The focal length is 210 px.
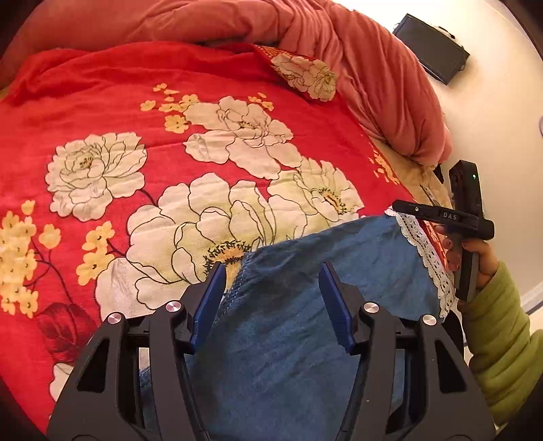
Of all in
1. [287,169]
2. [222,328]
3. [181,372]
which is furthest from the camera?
[287,169]

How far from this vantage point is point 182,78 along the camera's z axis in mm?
269

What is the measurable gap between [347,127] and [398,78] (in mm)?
238

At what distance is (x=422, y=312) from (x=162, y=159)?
0.339 m

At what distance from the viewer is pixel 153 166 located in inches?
6.58

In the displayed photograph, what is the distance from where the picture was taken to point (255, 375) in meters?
0.096

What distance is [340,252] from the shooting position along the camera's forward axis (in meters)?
0.183

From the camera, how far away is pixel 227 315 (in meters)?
0.113

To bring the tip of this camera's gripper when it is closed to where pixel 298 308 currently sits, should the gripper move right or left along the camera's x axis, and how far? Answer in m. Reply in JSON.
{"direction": "right", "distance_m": 0.020}

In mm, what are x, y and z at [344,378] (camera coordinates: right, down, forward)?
(55, 121, 115)

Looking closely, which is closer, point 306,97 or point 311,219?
point 311,219

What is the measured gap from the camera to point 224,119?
0.249 m

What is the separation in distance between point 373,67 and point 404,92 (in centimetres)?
10.7

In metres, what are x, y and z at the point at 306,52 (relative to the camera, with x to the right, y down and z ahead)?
(0.089, -0.407, 0.397)

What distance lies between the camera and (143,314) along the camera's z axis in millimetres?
101

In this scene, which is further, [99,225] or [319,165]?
[319,165]

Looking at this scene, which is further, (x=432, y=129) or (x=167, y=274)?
(x=432, y=129)

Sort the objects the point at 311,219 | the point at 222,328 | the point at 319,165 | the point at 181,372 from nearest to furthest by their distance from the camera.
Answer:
1. the point at 181,372
2. the point at 222,328
3. the point at 311,219
4. the point at 319,165

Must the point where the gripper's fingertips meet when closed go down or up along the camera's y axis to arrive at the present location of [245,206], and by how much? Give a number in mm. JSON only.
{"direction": "up", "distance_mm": 44}

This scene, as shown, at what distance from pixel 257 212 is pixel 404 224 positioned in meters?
0.222

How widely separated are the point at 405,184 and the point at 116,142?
577 millimetres

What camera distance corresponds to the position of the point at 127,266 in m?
0.113

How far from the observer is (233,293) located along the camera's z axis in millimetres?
123

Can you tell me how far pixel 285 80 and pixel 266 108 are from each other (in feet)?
0.463

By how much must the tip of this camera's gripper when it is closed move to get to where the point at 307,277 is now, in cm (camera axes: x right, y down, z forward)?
(2.8, 1.1, 2.1)

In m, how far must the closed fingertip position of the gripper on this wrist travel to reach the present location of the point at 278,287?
0.015

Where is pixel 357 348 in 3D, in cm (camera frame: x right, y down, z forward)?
(3.2, 4.9, 6.1)
